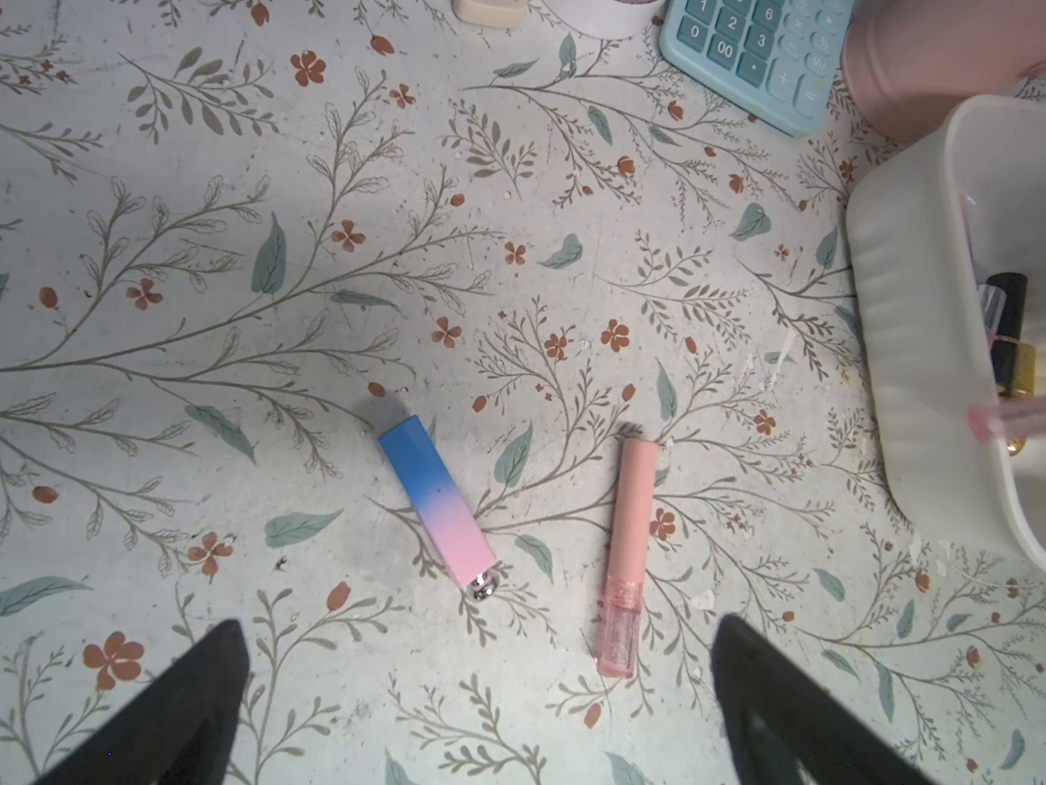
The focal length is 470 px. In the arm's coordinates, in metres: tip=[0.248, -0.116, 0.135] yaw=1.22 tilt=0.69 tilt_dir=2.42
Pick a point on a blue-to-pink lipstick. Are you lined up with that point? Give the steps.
Blue-to-pink lipstick: pixel (438, 508)
Going straight down, the gripper lands at: (398, 542)
Offset right in the image ≈ 0.013 m
Offset up in the image ≈ 0.016 m
Image right, in the arm's axes = (cos(yaw), sin(yaw)) = (cos(1.22), sin(1.22)) = (0.344, 0.939)
Image up, in the arm's axes = (-sin(yaw), cos(yaw)) = (-0.939, 0.344)
Move = offset right × image right + offset up × image up = 0.013 × (0.344, 0.939) + 0.016 × (-0.939, 0.344) = (-0.011, 0.018) m
New position = tip + move = (0.248, -0.116) + (-0.011, 0.018) = (0.237, -0.098) m
Length of the move = √((-0.011)² + 0.018²) = 0.021 m
Lined up (within 0.02 m)? 0.021 ≥ 0.02, so no
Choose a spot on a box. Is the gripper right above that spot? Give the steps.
Box: pixel (923, 362)
Going straight down, the gripper lands at: (398, 542)
Offset right in the image ≈ 0.267 m
Offset up in the image ≈ 0.080 m
Image right, in the arm's axes = (cos(yaw), sin(yaw)) = (cos(1.22), sin(1.22)) = (0.344, 0.939)
Image up, in the arm's axes = (-sin(yaw), cos(yaw)) = (-0.939, 0.344)
Move = offset right × image right + offset up × image up = 0.267 × (0.344, 0.939) + 0.080 × (-0.939, 0.344) = (0.017, 0.278) m
New position = tip + move = (0.248, -0.116) + (0.017, 0.278) = (0.265, 0.162) m
Length of the move = √(0.017² + 0.278²) = 0.279 m
Lined up (within 0.02 m)? 0.279 ≥ 0.02, so no
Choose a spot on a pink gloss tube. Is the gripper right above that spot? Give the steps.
Pink gloss tube: pixel (626, 553)
Going straight down, the gripper lands at: (398, 542)
Offset right in the image ≈ 0.108 m
Offset up in the image ≈ -0.008 m
Image right, in the arm's axes = (cos(yaw), sin(yaw)) = (cos(1.22), sin(1.22)) = (0.344, 0.939)
Image up, in the arm's axes = (-sin(yaw), cos(yaw)) = (-0.939, 0.344)
Move = offset right × image right + offset up × image up = 0.108 × (0.344, 0.939) + (-0.008) × (-0.939, 0.344) = (0.045, 0.099) m
New position = tip + move = (0.248, -0.116) + (0.045, 0.099) = (0.293, -0.017) m
Length of the move = √(0.045² + 0.099²) = 0.109 m
Lined up (within 0.02 m)? 0.109 ≥ 0.02, so no
